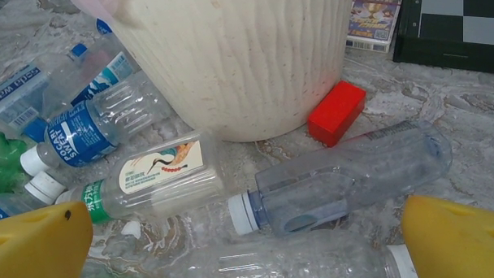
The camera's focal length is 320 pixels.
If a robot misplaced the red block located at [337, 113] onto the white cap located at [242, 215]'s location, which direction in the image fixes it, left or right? right
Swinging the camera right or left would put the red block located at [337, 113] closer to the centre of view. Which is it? right
